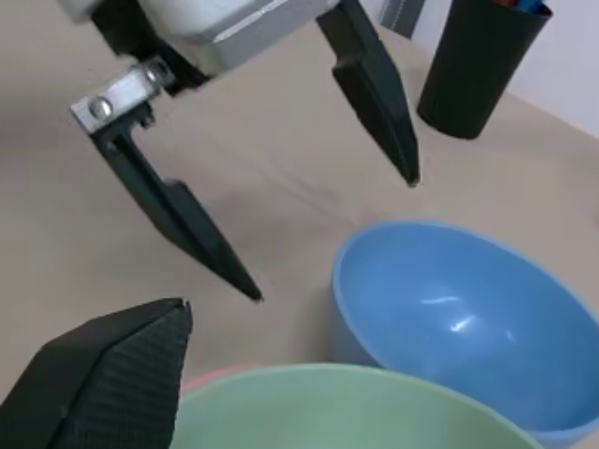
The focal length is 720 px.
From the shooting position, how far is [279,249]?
391mm

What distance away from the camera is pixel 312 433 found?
0.249 metres

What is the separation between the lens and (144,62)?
22.4 cm

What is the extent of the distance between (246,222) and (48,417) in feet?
1.104

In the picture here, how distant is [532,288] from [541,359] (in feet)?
0.119

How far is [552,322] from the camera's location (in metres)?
0.346

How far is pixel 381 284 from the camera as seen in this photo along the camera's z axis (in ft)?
1.127

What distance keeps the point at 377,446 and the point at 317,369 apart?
0.122 feet

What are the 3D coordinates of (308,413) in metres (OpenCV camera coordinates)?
(0.003, 0.065, 0.247)

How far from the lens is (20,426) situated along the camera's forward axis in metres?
0.067

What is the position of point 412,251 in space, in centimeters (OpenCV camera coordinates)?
(5.6, 1.4, 35.3)

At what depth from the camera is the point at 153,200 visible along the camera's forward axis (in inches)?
9.65

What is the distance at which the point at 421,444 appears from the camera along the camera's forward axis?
0.248 meters

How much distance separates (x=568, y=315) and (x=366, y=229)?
4.38 inches

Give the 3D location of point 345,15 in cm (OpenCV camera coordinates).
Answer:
(1.6, -7.2, 25.1)

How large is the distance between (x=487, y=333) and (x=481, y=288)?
0.023m

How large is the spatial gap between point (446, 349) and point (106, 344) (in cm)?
29.4

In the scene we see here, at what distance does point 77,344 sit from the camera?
80 mm
